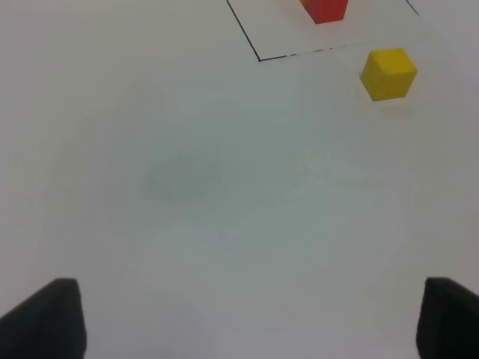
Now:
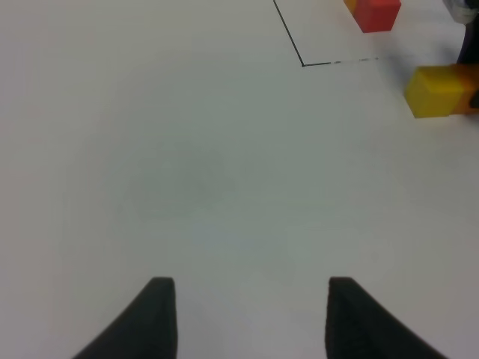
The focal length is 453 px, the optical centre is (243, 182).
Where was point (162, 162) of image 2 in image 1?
[126, 169]
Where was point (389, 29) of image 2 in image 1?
[341, 18]
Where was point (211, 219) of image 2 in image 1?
[181, 220]
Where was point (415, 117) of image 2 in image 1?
[373, 99]
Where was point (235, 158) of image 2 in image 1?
[200, 158]
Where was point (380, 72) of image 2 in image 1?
[336, 61]
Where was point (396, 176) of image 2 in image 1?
[360, 159]
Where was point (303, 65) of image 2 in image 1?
[260, 60]
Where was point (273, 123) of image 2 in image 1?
[235, 119]
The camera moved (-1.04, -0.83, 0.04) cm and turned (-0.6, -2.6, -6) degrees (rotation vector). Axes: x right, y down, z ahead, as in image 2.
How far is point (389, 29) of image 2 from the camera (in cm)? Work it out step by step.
In image 1: (341, 18)
Lens distortion: small
Without the rotation = (341, 18) rotated by (0.6, 2.6, 6) degrees = (380, 23)
Shift in x = 380 - 389 = -9 px, too small to triangulate
Depth by eye ~ 59.8 cm
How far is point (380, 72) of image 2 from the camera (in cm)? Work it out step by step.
In image 1: (336, 61)
Lens distortion: small
Without the rotation = (336, 61) rotated by (0.6, 2.6, 6) degrees = (371, 66)
Shift in x = 371 - 380 = -9 px, too small to triangulate
Depth by eye ~ 54.3 cm
